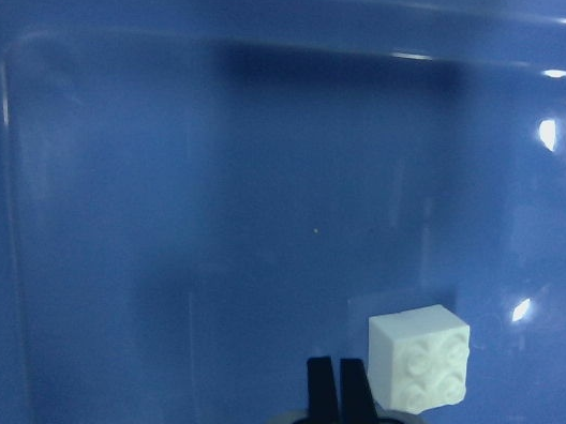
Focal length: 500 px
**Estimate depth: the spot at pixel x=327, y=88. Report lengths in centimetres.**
16.3

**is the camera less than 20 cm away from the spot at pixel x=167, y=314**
Yes.

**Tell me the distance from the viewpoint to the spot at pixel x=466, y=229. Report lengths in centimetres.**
19.4

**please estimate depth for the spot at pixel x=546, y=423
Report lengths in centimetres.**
23.6

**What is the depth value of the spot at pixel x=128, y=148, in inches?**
5.8

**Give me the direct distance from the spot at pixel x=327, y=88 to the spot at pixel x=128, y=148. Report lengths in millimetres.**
66

